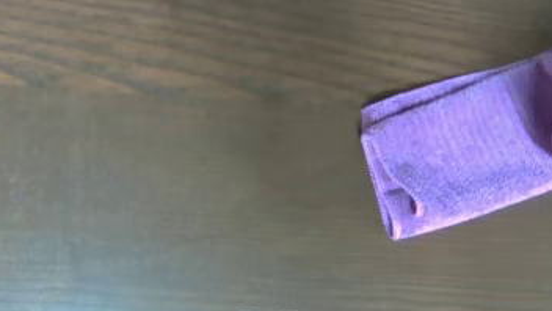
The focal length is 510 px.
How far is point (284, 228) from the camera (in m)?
0.36
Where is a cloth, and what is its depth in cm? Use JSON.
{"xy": [471, 146], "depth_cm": 38.3}
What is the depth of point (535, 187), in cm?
38.5
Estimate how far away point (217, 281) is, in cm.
34.4
